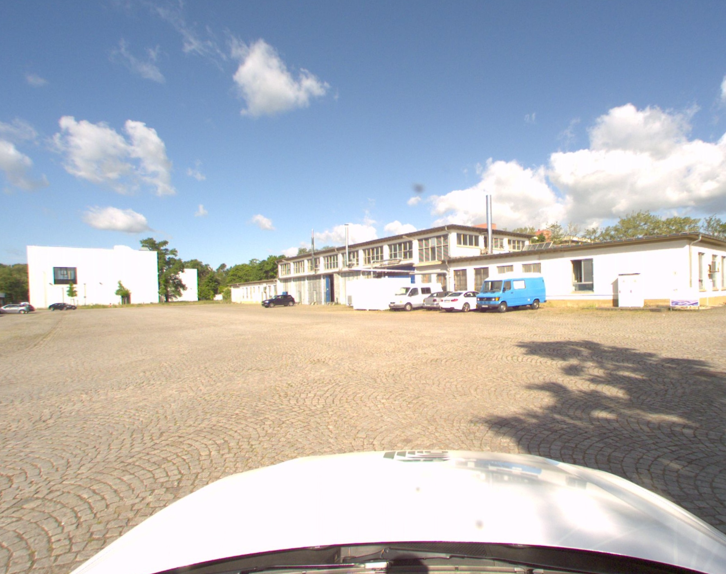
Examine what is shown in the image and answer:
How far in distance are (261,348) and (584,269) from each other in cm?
2280

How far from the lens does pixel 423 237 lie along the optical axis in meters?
39.1

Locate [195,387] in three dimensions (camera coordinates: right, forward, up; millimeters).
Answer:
(-2734, 6914, -1654)

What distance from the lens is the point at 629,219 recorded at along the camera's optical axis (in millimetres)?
63676

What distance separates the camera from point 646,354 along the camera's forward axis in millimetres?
8574

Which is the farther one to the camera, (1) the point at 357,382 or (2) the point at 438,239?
(2) the point at 438,239

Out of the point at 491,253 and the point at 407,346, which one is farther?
the point at 491,253

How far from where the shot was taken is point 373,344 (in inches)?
444

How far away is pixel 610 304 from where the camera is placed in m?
23.7

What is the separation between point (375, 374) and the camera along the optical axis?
7.57 m

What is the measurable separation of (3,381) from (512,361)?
1006 centimetres

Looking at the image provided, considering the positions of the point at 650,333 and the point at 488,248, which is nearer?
the point at 650,333

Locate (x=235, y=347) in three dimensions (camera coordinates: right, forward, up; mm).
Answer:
(-3618, 11933, -1729)

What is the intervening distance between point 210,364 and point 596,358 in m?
8.59

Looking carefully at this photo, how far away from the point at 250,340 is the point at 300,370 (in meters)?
6.10

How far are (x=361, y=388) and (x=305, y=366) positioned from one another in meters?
2.08

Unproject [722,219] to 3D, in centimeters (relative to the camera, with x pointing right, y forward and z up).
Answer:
(5584, 5568, 1040)

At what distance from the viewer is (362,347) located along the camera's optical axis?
10.9 meters

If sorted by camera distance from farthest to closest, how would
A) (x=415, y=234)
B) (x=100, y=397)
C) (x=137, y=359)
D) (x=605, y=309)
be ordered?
(x=415, y=234) → (x=605, y=309) → (x=137, y=359) → (x=100, y=397)

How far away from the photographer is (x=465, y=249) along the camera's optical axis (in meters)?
36.7

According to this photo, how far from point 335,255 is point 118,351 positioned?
41.9 m

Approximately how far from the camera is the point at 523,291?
24364 millimetres

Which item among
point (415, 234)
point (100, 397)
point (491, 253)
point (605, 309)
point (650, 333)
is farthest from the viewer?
point (415, 234)
